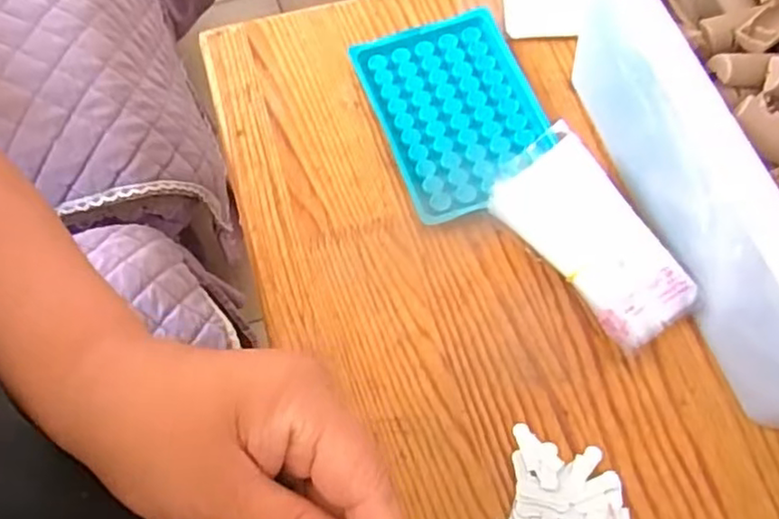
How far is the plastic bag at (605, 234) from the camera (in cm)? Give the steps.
Edges: (519, 156), (677, 319)
Physical size ≈ 12.1 cm
Apparent size = √((677 - 519)² + (319 - 156)²) = 227 px
Focal length ≈ 640 px
Depth = focal length · physical size / apparent size = 640 · 12.1 / 227 = 34.1 cm
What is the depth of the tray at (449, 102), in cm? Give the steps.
Edges: (407, 29), (486, 208)
Physical size ≈ 11.6 cm
Apparent size = √((486 - 407)² + (208 - 29)²) = 196 px
Depth = focal length · physical size / apparent size = 640 · 11.6 / 196 = 37.9 cm
